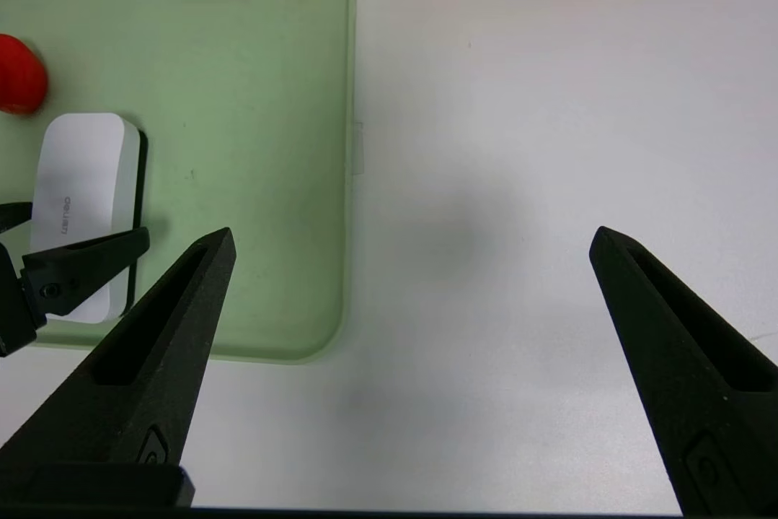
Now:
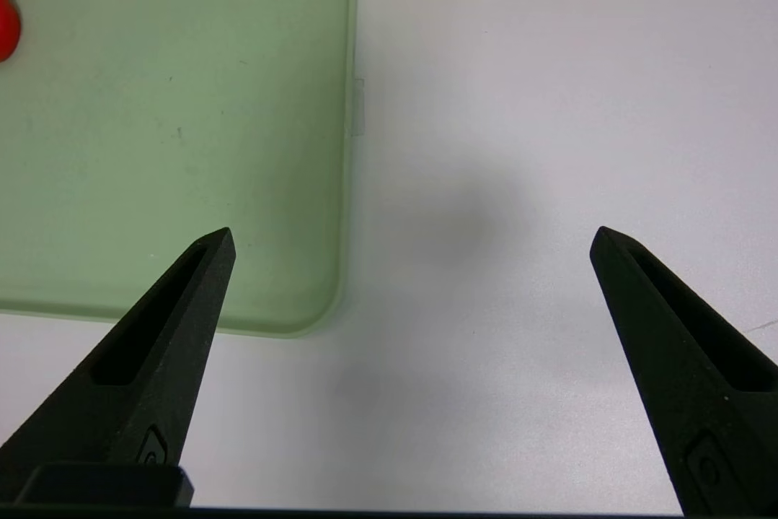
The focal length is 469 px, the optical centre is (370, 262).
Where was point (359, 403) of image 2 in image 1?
[364, 425]
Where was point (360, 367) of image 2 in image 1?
[365, 391]
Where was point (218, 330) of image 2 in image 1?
[230, 358]
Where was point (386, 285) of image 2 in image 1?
[387, 312]
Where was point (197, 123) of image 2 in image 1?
[210, 165]
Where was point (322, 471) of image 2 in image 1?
[330, 492]
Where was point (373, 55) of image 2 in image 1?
[371, 101]
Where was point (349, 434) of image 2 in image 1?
[355, 455]
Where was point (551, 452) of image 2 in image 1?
[548, 469]
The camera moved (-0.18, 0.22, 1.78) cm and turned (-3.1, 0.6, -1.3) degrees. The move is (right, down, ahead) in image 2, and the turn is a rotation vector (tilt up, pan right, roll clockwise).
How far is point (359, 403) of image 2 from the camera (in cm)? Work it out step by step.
Match in image 1: (364, 425)
Lens distortion: small
With the camera's turn undone = (364, 425) rotated by (3.1, -0.6, 1.3) degrees = (356, 397)
Parallax in y = 397 - 403 = -6 px, too small to triangulate
Depth by eye ~ 25.4 cm
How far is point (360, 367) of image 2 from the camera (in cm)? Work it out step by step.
Match in image 1: (365, 391)
Lens distortion: small
With the camera's turn undone = (365, 391) rotated by (3.1, -0.6, 1.3) degrees = (358, 364)
Parallax in y = 364 - 367 = -3 px, too small to triangulate
Depth by eye ~ 25.4 cm
